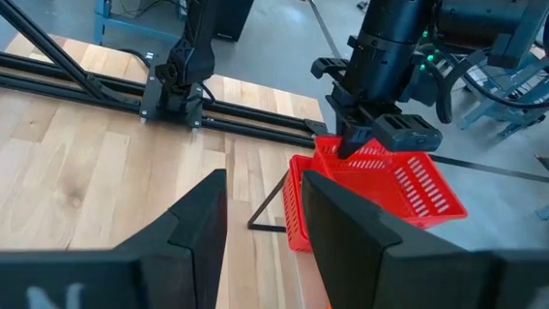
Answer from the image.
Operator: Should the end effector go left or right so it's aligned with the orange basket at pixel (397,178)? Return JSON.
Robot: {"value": "right"}
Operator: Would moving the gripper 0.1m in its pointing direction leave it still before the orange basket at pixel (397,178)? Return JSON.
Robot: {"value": true}
